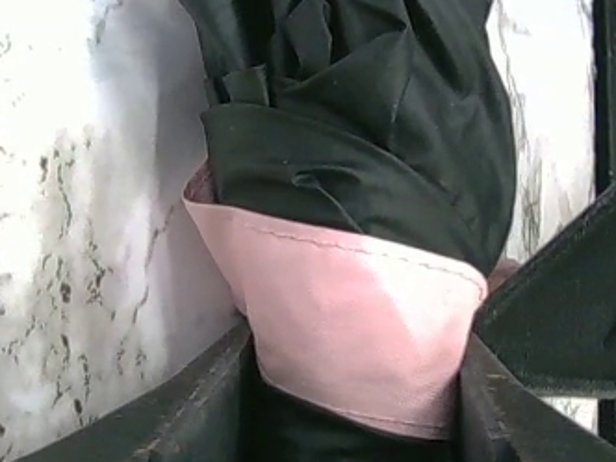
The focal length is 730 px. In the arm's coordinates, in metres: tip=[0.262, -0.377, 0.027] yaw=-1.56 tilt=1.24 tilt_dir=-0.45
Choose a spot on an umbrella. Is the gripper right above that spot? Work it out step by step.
Umbrella: at (351, 197)
Spot straight below the gripper: (281, 349)
Error right in the image: about -0.028 m (as if seen from straight overhead; perspective puts the point's pixel right of the landing spot)
Error up in the image: about 0.023 m
Image right, in the arm's axes = (cos(yaw), sin(yaw)) = (cos(-1.56), sin(-1.56)) = (0.011, -1.000)
Image up, in the arm's axes = (-sin(yaw), cos(yaw)) = (1.000, 0.011)
Move = error right * image right + error up * image up = -0.028 * (0.011, -1.000) + 0.023 * (1.000, 0.011) = (0.023, 0.028) m
Target = tip + move = (0.262, -0.377) + (0.023, 0.028) = (0.285, -0.349) m
Length of the move = sqrt(0.023^2 + 0.028^2) = 0.036 m
Lined up (within 0.02 m)? 0.036 >= 0.02, so no
